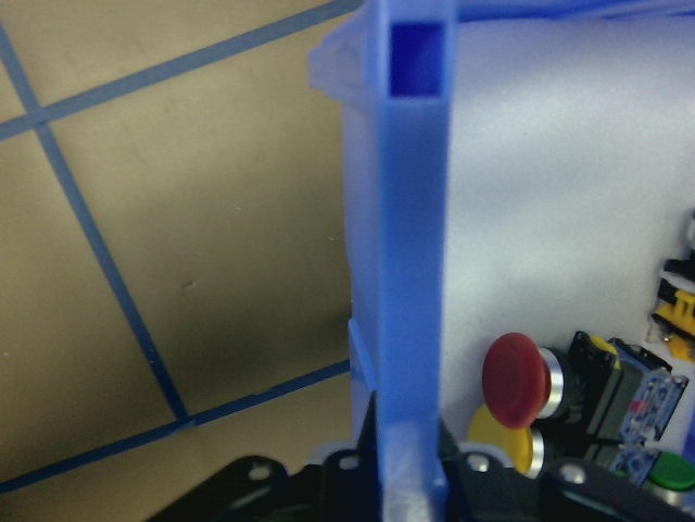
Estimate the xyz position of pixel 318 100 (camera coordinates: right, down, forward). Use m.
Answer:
(-0.023, -0.108, 0.339)

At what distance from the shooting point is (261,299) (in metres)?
0.367

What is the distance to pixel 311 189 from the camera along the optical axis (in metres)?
0.352

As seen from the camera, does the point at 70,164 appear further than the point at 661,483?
Yes

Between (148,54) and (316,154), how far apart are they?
0.124 metres

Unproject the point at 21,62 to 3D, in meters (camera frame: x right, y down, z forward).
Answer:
(-0.210, -0.126, 0.317)

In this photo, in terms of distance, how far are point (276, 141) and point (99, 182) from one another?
0.400ft

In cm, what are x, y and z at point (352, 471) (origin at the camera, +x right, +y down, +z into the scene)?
(0.0, 4.7, 11.2)

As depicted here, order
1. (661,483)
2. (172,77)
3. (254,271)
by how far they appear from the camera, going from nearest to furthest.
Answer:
1. (661,483)
2. (172,77)
3. (254,271)

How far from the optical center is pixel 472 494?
0.103 m

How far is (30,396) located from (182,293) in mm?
138

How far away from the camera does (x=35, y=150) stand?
12.99 inches

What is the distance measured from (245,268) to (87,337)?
12.5 centimetres

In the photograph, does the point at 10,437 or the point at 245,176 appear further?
the point at 10,437

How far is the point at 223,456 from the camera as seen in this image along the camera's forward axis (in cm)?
39.4

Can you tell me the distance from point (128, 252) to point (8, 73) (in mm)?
134

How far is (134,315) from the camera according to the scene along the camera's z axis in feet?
1.187

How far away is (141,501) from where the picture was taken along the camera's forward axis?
0.396 meters

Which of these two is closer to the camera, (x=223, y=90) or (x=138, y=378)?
(x=223, y=90)

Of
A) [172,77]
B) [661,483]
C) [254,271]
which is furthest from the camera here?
[254,271]

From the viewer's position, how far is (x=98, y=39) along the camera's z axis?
31.8cm

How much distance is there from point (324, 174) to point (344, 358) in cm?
13.9

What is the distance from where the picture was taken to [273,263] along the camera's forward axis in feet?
1.187
